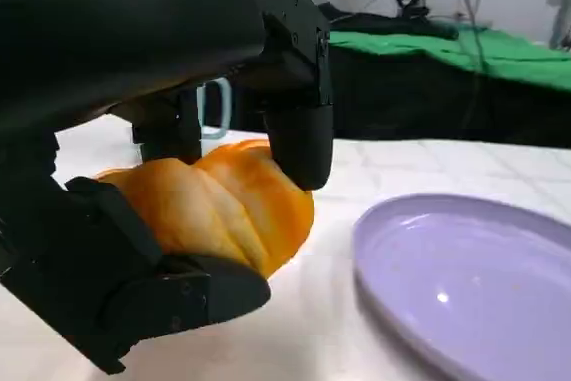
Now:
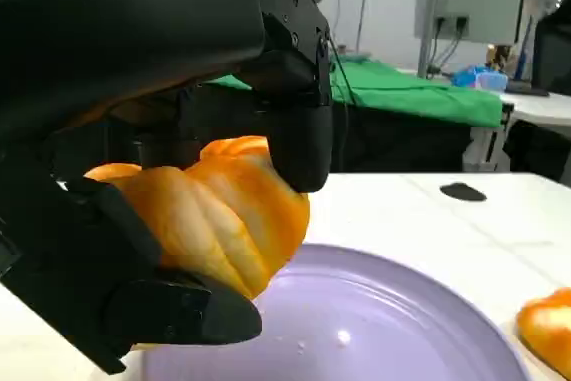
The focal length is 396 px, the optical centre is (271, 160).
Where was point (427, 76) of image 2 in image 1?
[562, 48]
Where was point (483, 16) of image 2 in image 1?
out of view
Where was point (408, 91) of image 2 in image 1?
[543, 63]
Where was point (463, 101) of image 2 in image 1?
out of view
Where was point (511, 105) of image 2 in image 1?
out of view
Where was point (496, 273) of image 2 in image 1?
out of view
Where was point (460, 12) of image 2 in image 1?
out of view
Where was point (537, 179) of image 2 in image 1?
out of view
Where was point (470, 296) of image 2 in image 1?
out of view
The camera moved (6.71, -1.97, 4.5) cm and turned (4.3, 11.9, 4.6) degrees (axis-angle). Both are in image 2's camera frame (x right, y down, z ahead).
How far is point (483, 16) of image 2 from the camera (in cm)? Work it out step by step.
Match in image 1: out of view, so can't triangulate
Estimated depth ≈ 116.0 cm
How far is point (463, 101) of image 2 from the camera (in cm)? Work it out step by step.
Match in image 1: out of view, so can't triangulate
Estimated depth ≈ 81.0 cm
